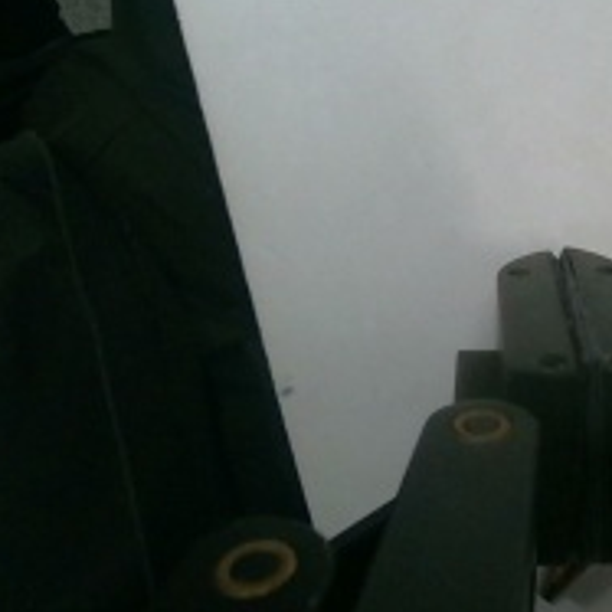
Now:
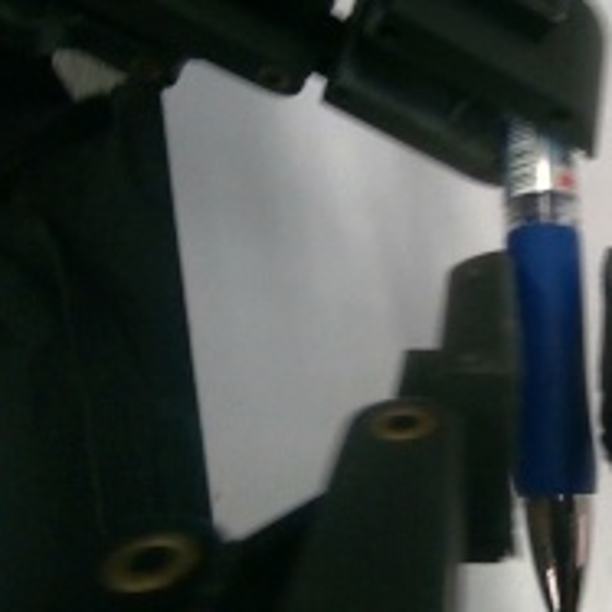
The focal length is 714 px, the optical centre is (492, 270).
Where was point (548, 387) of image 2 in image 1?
moved
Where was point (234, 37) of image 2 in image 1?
moved
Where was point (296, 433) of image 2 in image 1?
[397, 268]
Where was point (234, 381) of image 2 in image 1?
[283, 208]
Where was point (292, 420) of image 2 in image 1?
[388, 248]
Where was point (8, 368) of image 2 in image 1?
out of view
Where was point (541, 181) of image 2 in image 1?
moved
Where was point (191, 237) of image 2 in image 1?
[190, 20]
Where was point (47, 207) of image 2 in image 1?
[39, 125]
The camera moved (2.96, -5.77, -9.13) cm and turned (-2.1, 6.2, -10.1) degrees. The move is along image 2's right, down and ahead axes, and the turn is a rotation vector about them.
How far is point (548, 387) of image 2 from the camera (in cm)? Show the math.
Same point in image 1: it moved, so can't triangulate
Estimated depth ≈ 8.8 cm
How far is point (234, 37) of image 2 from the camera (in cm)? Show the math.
Same point in image 1: it moved, so can't triangulate
Estimated depth ≈ 10.8 cm
